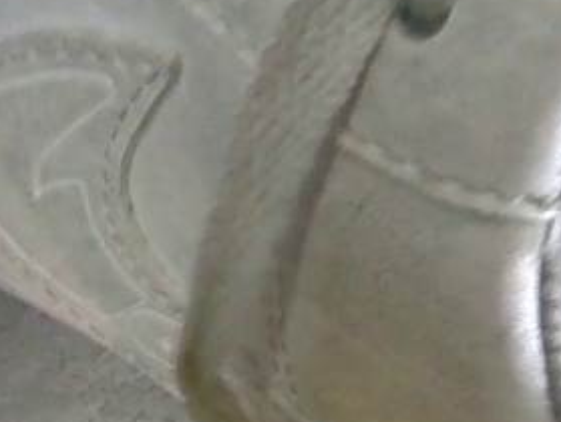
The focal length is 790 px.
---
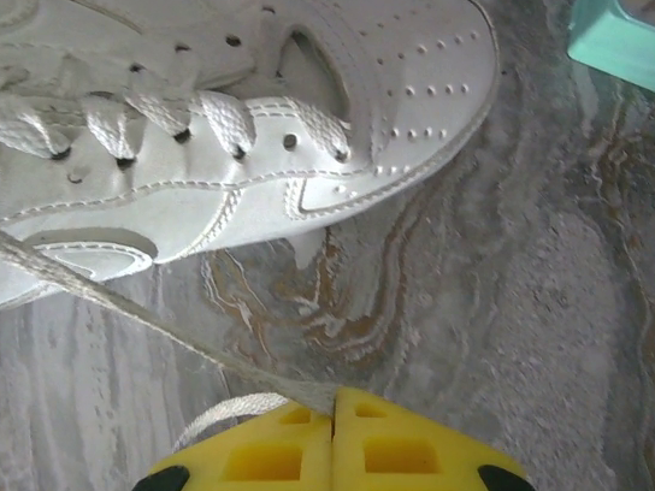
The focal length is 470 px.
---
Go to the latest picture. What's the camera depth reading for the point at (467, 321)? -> 18.5 centimeters
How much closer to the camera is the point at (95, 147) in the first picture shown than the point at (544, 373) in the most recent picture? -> 10.9 centimeters
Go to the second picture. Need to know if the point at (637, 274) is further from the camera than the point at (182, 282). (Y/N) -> Y
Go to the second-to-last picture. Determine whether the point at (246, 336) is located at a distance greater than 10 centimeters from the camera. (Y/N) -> N
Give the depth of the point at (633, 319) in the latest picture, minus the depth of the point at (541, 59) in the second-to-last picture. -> 13.9 centimeters
